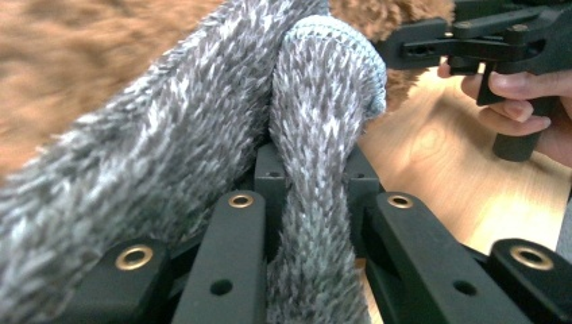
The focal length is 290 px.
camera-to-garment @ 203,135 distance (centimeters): 9
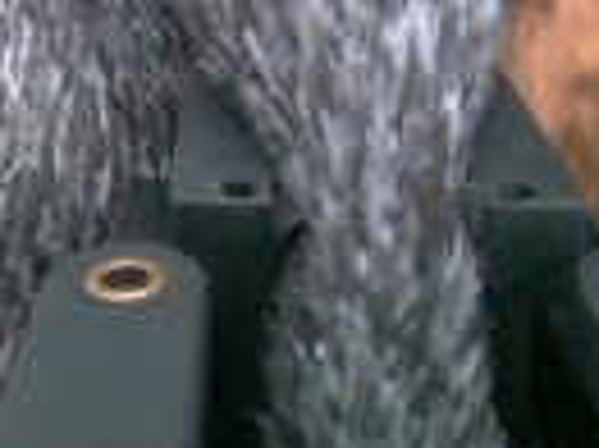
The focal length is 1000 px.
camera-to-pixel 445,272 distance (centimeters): 9
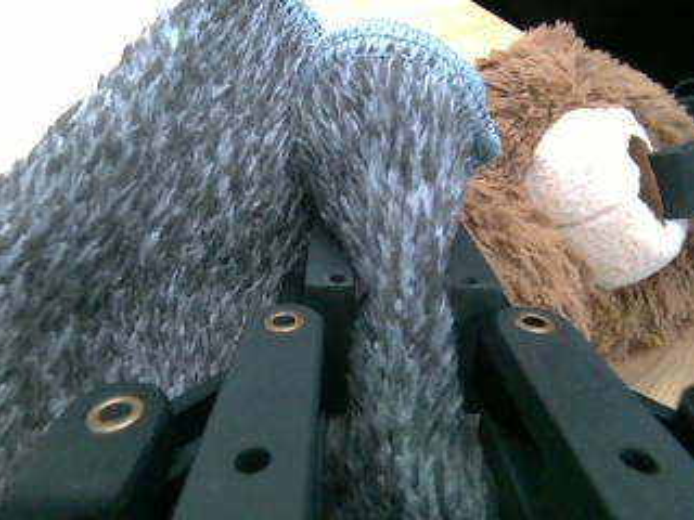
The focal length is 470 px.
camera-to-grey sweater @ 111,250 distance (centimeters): 10
